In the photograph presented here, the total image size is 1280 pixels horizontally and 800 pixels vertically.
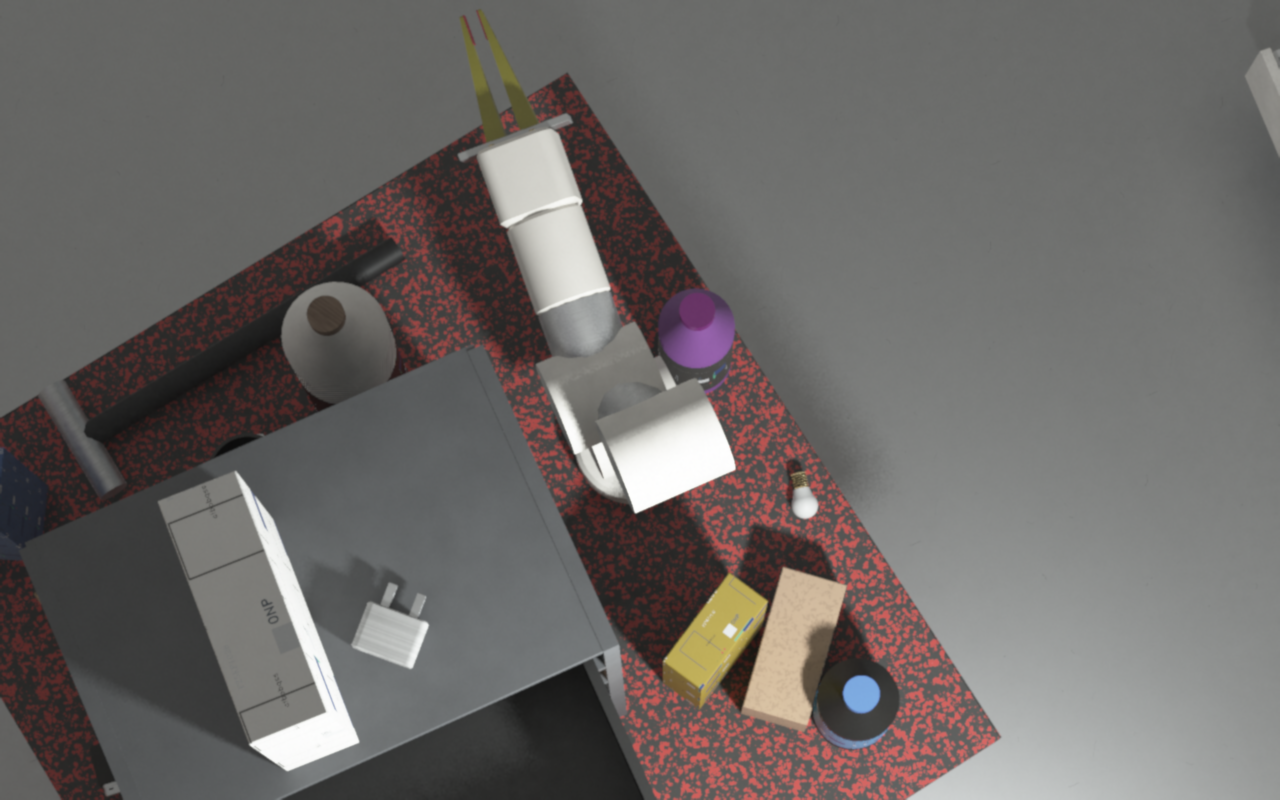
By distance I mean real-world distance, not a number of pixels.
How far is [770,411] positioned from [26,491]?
2.149ft

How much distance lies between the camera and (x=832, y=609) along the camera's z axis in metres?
2.803

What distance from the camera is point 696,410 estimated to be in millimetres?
2490

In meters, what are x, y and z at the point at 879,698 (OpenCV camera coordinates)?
(0.201, 0.250, 2.729)

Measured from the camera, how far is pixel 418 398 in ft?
7.787

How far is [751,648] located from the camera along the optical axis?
2862 mm

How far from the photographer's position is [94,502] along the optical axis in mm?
2891

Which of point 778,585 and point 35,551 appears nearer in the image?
point 35,551

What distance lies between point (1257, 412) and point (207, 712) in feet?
5.562

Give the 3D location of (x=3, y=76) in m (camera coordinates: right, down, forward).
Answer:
(-0.735, -0.374, 3.765)

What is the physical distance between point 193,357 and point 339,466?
0.566 m

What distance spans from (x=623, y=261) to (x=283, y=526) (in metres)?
0.659

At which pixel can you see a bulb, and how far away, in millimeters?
[803,497], 2865 millimeters

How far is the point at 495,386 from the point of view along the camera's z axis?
2.374m

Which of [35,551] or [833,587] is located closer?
[35,551]

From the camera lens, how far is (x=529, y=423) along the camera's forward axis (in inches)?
114.24

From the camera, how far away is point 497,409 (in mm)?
2371

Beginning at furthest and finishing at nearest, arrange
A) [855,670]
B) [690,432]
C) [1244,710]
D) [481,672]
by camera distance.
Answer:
[1244,710] > [855,670] > [690,432] > [481,672]

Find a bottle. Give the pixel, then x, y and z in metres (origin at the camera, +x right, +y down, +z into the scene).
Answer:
[855, 704], at (0.179, 0.253, 2.708)
